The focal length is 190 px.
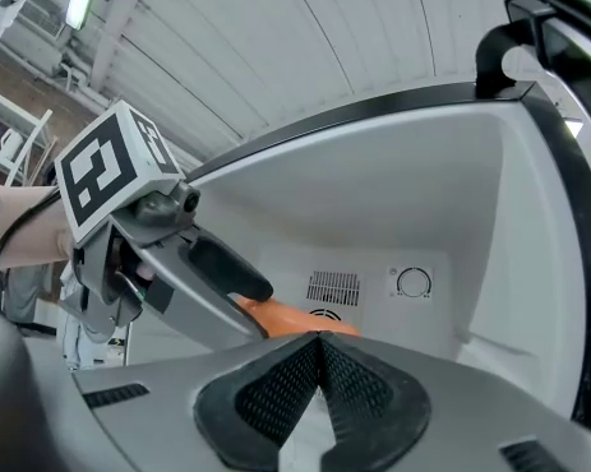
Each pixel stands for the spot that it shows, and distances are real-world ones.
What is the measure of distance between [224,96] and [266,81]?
540 millimetres

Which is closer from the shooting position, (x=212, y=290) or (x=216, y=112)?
(x=212, y=290)

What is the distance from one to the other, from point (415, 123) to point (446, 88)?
0.095ft

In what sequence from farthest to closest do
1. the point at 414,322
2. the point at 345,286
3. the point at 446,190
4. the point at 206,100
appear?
1. the point at 206,100
2. the point at 345,286
3. the point at 414,322
4. the point at 446,190

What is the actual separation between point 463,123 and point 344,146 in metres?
0.068

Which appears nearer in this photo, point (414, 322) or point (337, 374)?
point (337, 374)

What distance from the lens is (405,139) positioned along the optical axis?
8.9 cm

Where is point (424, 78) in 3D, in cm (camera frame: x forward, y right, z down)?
(110.1, 102.0, -131.6)

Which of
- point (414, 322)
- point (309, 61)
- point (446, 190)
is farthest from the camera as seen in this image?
point (309, 61)

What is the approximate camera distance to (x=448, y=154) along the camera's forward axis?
0.084 meters

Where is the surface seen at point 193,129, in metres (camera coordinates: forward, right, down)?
(2.312, -1.417, -1.436)

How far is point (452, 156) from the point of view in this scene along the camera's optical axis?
8.4 cm

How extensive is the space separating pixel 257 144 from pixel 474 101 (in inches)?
5.83

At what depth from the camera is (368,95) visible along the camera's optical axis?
4.531 feet

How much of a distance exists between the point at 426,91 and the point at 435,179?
0.056 meters

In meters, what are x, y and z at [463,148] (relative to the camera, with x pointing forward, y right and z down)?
(0.076, 0.090, -0.048)

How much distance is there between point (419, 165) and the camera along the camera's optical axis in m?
0.100

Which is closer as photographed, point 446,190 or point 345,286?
point 446,190

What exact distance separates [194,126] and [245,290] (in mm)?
2894

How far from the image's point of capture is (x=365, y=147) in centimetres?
10.4

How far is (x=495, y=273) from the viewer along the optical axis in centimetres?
7.7

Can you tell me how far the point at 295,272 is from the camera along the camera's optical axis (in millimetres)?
340

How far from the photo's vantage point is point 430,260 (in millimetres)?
217
